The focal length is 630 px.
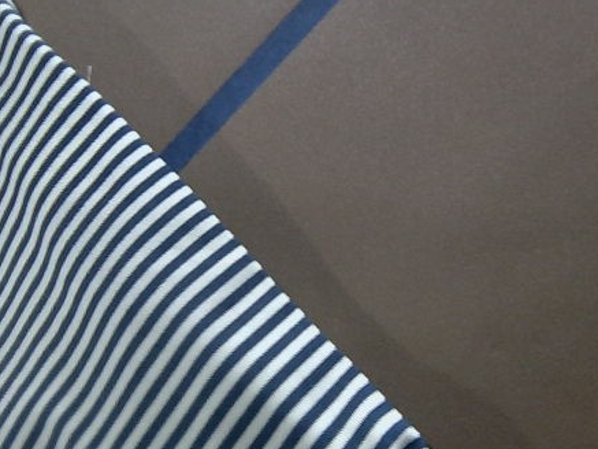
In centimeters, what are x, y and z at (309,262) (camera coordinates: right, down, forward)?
(0.3, 1.1, 19.0)

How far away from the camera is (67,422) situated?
0.192 m

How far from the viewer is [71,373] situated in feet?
0.634

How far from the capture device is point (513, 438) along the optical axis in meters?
0.163

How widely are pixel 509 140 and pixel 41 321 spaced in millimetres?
149

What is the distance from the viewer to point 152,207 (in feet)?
0.623

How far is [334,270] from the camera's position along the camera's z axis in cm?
18.6

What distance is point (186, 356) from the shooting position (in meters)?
0.178

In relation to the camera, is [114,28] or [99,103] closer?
[99,103]

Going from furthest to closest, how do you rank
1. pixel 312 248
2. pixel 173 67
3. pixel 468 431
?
pixel 173 67, pixel 312 248, pixel 468 431

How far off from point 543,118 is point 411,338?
0.237 feet

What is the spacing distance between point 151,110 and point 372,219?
86 millimetres

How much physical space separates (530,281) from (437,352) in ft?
0.105

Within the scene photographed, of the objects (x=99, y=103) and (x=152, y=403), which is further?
(x=99, y=103)

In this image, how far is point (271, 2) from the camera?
0.679 feet

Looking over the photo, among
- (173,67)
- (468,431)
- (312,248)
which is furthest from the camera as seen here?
(173,67)

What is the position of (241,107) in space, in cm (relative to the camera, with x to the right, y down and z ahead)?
(-1.8, -3.8, 20.5)

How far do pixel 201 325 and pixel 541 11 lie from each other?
0.431ft

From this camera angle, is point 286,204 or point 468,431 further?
point 286,204

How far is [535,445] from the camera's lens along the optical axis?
16.1cm

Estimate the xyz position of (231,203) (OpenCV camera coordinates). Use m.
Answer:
(-0.021, -0.007, 0.201)

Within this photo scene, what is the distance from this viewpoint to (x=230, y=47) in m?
0.210

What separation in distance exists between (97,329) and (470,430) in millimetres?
109
